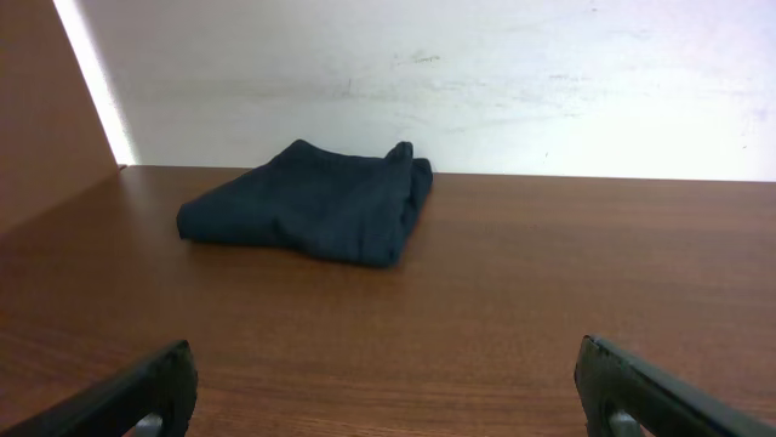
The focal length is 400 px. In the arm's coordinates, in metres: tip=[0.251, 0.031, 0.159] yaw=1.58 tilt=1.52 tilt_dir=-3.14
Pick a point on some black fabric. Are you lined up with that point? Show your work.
Black fabric: pixel (327, 204)
Spot straight below the gripper: below the picture
Error right in the picture ≈ -0.075 m
Error up in the picture ≈ 0.357 m
Picture right, in the arm's axes = (cos(yaw), sin(yaw)) = (cos(1.58), sin(1.58)) = (-0.009, 1.000)
Picture up, in the arm's axes = (-sin(yaw), cos(yaw)) = (-1.000, -0.009)
Move = error right × picture right + error up × picture up = -0.075 × (-0.009, 1.000) + 0.357 × (-1.000, -0.009) = (-0.356, -0.078) m
New position = tip + move = (0.251, 0.031) + (-0.356, -0.078) = (-0.105, -0.047) m
Distance to move = √((-0.356)² + (-0.078)²) = 0.364 m
Lined up (within 0.02 m)? 0.364 ≥ 0.02, so no
